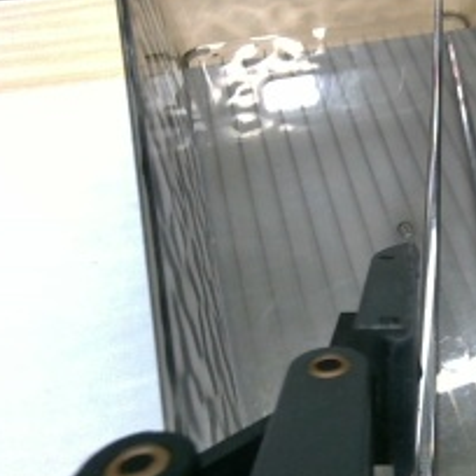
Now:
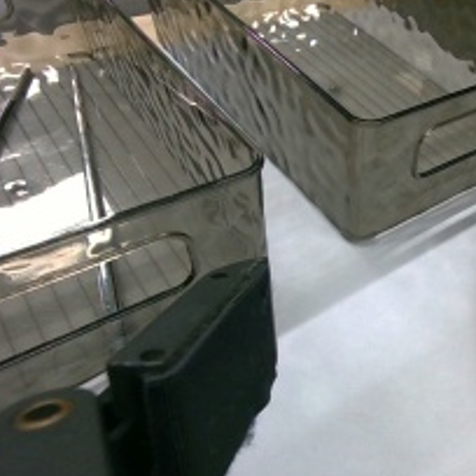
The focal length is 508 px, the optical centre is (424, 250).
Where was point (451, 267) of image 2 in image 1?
out of view
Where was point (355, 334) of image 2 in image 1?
out of view
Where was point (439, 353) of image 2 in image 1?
out of view
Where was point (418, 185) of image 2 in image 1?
out of view
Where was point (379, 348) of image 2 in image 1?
out of view
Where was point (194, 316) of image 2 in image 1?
on the gripper
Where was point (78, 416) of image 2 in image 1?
on the gripper
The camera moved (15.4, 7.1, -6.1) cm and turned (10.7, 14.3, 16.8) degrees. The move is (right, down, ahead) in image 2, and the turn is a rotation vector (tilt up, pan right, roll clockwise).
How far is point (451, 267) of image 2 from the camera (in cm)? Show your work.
Same point in image 1: out of view, so can't triangulate
Depth ≈ 26.8 cm
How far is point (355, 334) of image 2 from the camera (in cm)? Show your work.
Same point in image 1: out of view, so can't triangulate
Depth ≈ 23.2 cm
